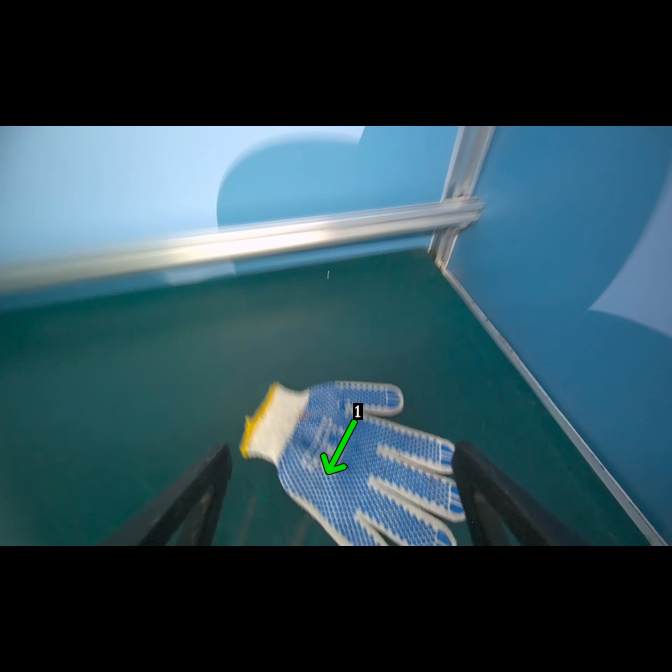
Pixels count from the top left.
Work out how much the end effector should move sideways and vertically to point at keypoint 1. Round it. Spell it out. One centimetre left, fourteen centimetres down.
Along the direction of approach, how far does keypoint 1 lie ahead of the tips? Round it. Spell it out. Eight centimetres.
